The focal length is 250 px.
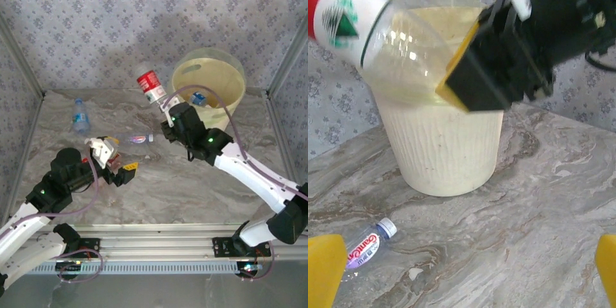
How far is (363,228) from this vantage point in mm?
456

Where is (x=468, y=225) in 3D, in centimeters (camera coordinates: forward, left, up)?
(45.3, -1.1, -12.8)

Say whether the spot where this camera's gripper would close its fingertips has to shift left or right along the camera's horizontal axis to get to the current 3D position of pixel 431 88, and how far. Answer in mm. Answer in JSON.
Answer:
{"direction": "left", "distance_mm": 42}

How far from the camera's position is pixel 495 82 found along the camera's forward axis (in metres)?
0.191

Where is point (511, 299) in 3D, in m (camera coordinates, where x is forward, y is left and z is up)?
(0.352, -0.070, -0.206)

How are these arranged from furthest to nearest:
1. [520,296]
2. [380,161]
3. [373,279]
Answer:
1. [380,161]
2. [373,279]
3. [520,296]

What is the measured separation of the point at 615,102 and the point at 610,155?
7.66 inches

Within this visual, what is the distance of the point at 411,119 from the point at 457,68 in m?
0.205

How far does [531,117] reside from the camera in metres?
0.728

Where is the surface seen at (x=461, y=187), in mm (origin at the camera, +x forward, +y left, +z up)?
(493, 0, -66)

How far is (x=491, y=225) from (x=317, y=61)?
1.642 feet

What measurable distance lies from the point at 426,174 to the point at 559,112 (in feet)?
1.795

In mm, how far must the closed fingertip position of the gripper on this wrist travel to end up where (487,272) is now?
328

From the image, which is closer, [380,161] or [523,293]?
[523,293]

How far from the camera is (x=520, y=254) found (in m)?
0.404

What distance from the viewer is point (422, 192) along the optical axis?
513mm

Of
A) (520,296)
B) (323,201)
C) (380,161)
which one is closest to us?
(520,296)

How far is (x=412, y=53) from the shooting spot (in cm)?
30.3

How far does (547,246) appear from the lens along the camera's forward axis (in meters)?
0.412

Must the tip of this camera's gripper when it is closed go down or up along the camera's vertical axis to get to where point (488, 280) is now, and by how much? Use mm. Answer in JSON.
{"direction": "down", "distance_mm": 155}

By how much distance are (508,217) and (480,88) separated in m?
0.322

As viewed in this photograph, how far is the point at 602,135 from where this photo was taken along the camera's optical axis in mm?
648

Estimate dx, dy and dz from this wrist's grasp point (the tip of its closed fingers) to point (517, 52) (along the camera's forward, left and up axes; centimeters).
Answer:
(6.5, -3.2, 9.9)

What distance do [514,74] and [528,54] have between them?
0.056 feet

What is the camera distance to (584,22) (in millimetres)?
154

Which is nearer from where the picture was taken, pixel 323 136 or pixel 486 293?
pixel 486 293

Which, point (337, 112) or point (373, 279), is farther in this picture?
point (337, 112)
